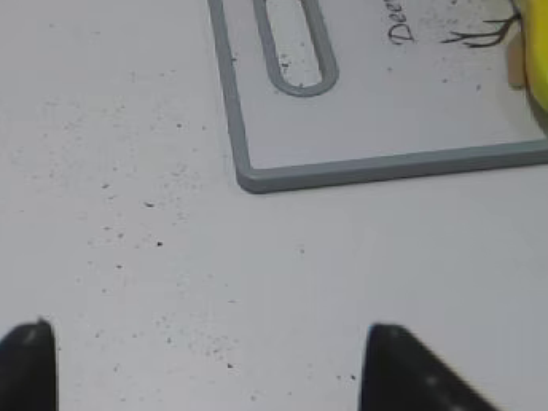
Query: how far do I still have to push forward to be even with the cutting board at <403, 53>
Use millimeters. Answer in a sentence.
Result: Along the gripper's pointing direction, the cutting board at <403, 53> lies ahead of the fingertips by 355 mm.
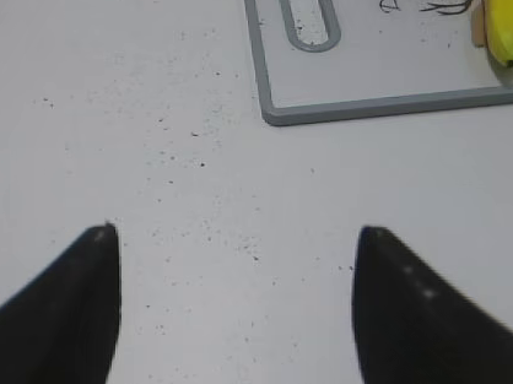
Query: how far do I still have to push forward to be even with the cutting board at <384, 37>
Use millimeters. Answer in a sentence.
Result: Along the gripper's pointing direction, the cutting board at <384, 37> lies ahead of the fingertips by 339 mm.
